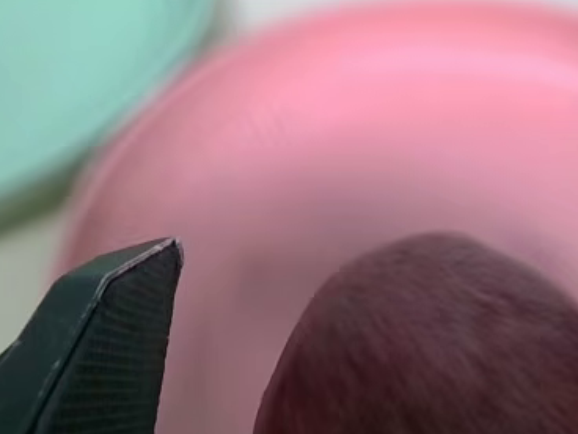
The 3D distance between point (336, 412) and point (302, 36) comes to 13.2 cm.
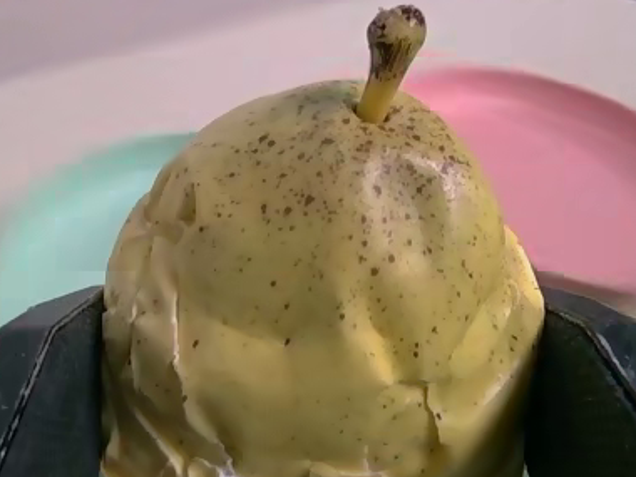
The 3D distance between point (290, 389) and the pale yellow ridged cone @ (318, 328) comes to 0.8 cm.
